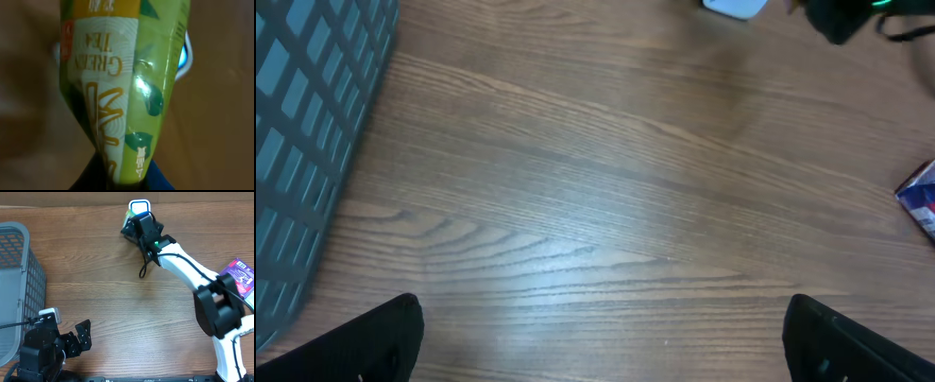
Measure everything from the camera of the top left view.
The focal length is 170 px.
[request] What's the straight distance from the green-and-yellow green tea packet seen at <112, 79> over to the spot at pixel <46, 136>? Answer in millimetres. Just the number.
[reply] 145
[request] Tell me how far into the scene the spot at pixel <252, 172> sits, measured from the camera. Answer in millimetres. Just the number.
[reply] 327
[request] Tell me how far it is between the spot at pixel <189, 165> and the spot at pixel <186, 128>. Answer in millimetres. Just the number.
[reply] 80
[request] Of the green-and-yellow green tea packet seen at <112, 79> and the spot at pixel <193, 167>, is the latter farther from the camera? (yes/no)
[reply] Yes
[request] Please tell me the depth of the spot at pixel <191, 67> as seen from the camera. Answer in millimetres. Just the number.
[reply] 289
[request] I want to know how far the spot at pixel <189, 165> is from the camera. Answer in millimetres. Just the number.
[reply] 368
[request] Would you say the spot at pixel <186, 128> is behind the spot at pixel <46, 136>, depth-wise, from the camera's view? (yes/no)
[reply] Yes
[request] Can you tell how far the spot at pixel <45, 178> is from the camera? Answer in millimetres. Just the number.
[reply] 172
